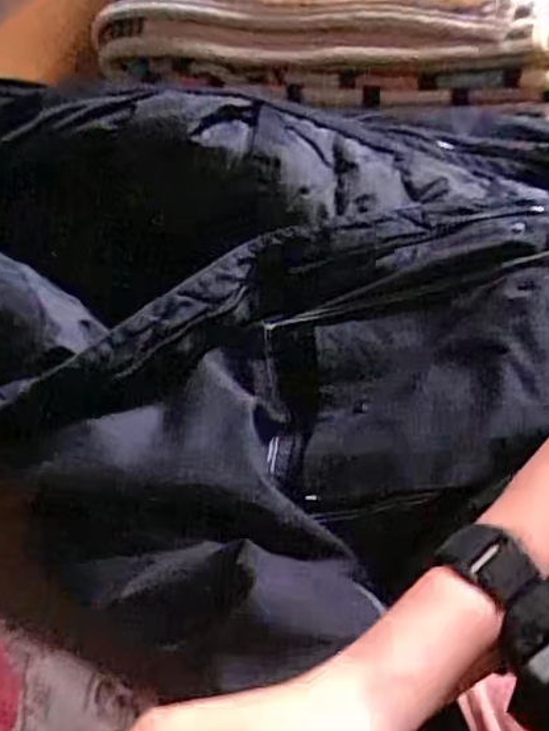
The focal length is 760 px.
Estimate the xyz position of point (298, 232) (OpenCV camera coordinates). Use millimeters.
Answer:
(20, -104, 600)

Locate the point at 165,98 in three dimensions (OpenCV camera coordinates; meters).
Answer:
(-0.088, -0.218, 0.636)

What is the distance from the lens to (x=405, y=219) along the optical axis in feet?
2.008

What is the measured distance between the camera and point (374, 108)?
0.803 meters

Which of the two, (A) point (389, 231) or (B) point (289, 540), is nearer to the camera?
(B) point (289, 540)

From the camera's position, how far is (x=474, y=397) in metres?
0.525

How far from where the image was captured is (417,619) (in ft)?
0.922

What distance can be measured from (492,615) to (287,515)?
23.0 centimetres

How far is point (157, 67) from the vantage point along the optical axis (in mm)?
858

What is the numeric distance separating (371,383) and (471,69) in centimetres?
39.6

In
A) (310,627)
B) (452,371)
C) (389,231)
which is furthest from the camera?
(389,231)

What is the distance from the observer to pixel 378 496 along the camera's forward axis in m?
0.510

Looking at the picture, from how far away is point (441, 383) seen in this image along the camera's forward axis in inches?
21.24

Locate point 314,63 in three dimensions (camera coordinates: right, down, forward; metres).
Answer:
(0.044, -0.318, 0.808)

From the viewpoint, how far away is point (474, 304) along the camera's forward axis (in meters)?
0.559

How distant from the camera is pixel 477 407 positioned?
0.520 m

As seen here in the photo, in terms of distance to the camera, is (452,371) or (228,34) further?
(228,34)

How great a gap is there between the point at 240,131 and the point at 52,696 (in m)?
0.454

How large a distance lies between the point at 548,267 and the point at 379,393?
0.162 meters

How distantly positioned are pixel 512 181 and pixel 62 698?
543 mm

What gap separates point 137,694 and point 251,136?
430 mm

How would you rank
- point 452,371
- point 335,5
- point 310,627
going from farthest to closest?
point 335,5, point 452,371, point 310,627

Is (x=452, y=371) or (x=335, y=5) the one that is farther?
(x=335, y=5)
